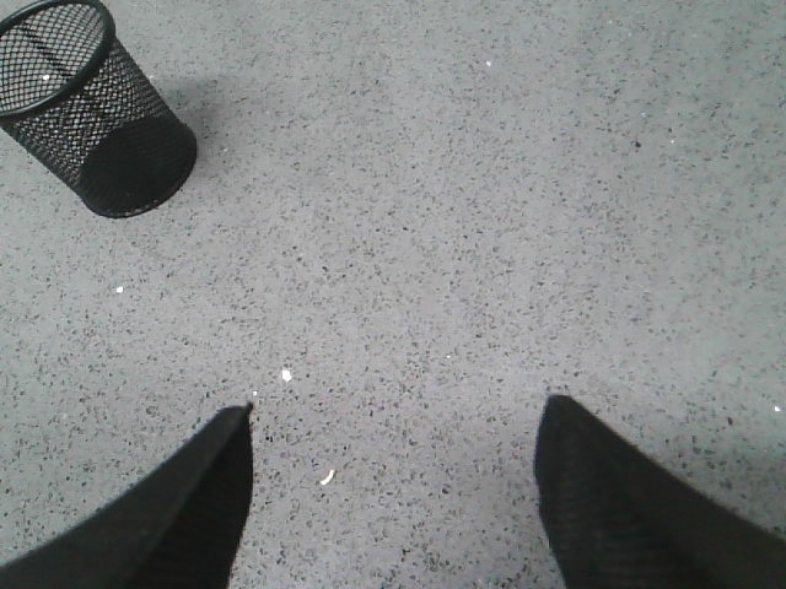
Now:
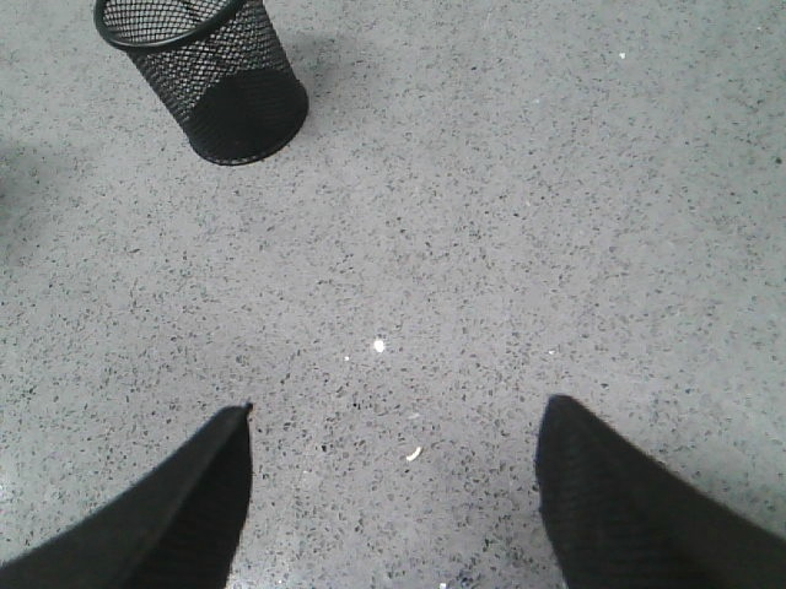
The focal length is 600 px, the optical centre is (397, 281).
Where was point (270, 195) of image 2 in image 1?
[167, 242]
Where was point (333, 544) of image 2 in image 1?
[257, 580]
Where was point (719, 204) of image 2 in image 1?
[588, 192]
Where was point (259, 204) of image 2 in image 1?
[156, 252]
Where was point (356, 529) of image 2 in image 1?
[278, 561]
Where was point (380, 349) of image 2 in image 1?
[287, 378]
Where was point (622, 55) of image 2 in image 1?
[488, 63]
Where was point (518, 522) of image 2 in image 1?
[432, 527]
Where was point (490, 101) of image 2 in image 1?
[371, 122]
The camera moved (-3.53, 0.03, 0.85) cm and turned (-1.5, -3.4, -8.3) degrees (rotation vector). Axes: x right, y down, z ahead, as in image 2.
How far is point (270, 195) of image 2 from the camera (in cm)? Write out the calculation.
Same point in image 1: (167, 242)
Lens distortion: small
With the camera's turn undone = (167, 242) rotated by (1.5, 3.4, 8.3) degrees = (215, 197)
Shift in x = 215 - 270 = -55 px
Pixels from centre = 215 - 397 = -182 px
Depth = (focal length * move right - pixels from centre * move ahead) / shift = (600 * (-3.53) - (-182) * 0.85) / (-55) = (-2118 - (-154.7)) / (-55) = -1963.3 / (-55) = 35.7 cm
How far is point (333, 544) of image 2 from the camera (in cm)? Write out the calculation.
Same point in image 1: (257, 580)
Lens distortion: small
With the camera's turn undone = (257, 580) rotated by (1.5, 3.4, 8.3) degrees = (256, 537)
Shift in x = 256 - 333 = -77 px
Pixels from centre = 256 - 397 = -141 px
Depth = (focal length * move right - pixels from centre * move ahead) / shift = (600 * (-3.53) - (-141) * 0.85) / (-77) = (-2118 - (-119.85)) / (-77) = -1998.15 / (-77) = 26.0 cm
